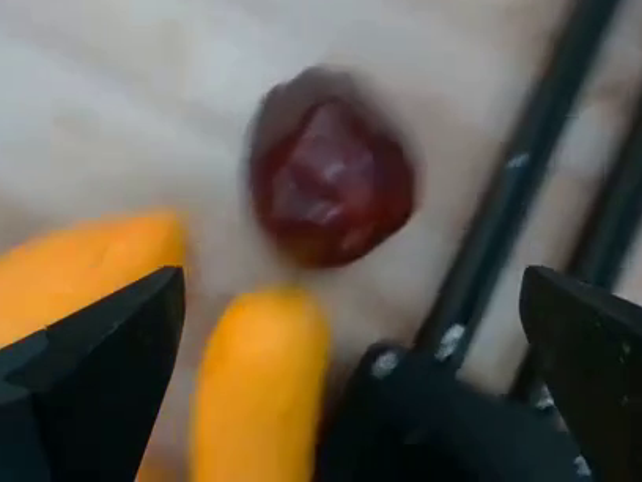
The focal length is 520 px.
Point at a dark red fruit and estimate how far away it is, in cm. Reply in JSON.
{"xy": [332, 181], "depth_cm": 19.2}
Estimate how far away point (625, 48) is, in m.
0.28
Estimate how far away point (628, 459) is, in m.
0.08
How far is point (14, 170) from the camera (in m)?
0.25
